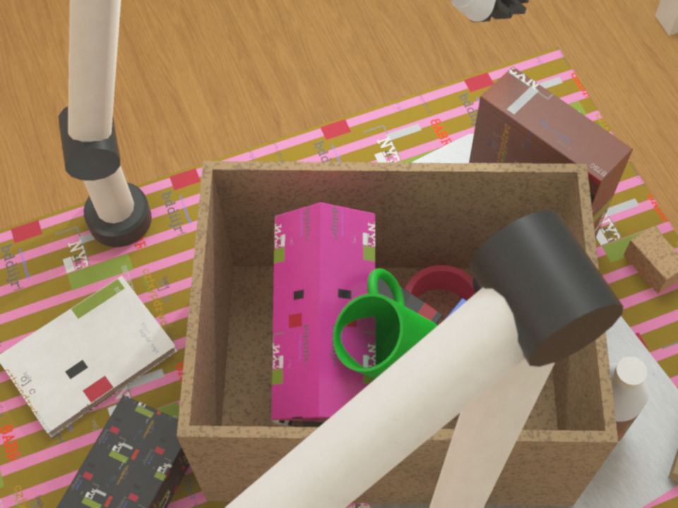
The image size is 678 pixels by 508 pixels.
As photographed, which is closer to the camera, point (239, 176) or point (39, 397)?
point (239, 176)

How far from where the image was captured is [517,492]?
1091 millimetres

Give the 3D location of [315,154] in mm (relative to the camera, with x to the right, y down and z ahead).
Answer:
(-31, -129, 1356)

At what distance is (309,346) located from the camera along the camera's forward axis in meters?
0.98

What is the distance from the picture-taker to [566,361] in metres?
1.13

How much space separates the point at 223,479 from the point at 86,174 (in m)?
0.37

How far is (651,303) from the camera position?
124.8cm

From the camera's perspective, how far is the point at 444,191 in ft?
3.66

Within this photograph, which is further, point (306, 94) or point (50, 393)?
point (306, 94)

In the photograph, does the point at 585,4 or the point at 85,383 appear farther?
the point at 585,4

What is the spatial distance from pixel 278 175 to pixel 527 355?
628 millimetres

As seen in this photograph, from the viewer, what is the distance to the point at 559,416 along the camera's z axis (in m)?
1.16

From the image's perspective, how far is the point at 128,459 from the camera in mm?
1099

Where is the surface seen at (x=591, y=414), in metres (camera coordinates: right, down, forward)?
(0.243, 0.155, 1.002)

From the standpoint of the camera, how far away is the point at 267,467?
1.03 metres

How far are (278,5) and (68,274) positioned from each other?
119.2 cm

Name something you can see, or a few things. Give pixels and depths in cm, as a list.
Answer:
- box (312, 306): 98.7 cm

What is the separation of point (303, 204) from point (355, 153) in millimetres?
234
